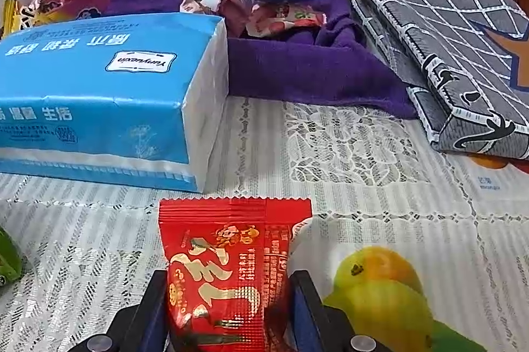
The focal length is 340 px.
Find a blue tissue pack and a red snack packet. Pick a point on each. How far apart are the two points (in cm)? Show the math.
Blue tissue pack: pixel (109, 98), depth: about 11.5 cm
Red snack packet: pixel (227, 297), depth: about 9.7 cm
Gap in the image plane: about 8.0 cm
Depth gap = 11.5 - 9.7 = 1.8 cm
Distance = sqrt(gap in the image plane^2 + depth gap^2) = sqrt(8.0^2 + 1.8^2) = 8.2 cm
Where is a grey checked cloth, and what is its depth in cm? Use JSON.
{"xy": [457, 84], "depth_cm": 15.6}
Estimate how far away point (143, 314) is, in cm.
8.8
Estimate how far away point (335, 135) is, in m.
0.182
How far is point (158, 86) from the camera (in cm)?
11.7
